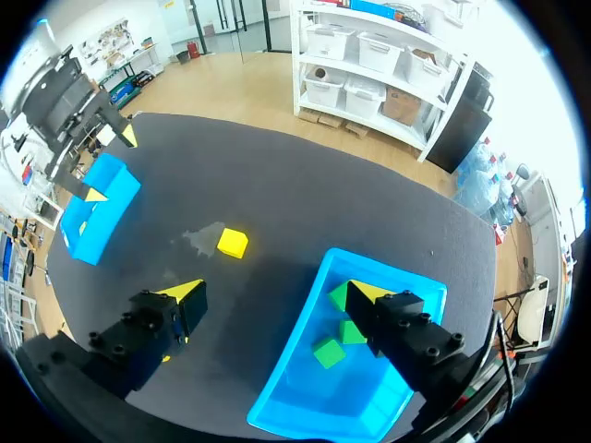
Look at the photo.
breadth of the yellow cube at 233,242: 35 mm
